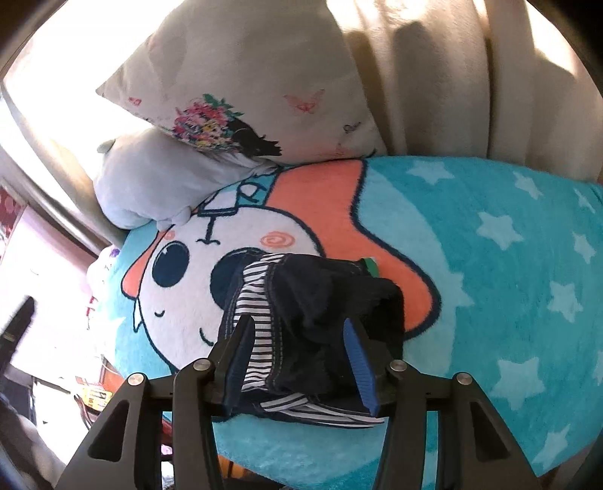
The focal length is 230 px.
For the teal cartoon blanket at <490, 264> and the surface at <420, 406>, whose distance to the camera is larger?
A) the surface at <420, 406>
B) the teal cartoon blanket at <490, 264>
B
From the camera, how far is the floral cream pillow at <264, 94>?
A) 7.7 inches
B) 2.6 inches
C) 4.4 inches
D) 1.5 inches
A
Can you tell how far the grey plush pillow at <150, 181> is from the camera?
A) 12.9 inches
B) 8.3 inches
A
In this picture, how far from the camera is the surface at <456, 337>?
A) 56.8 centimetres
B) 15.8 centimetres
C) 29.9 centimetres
B
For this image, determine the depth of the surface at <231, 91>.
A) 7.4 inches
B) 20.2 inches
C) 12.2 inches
A
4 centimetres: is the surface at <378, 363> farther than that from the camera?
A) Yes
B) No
A
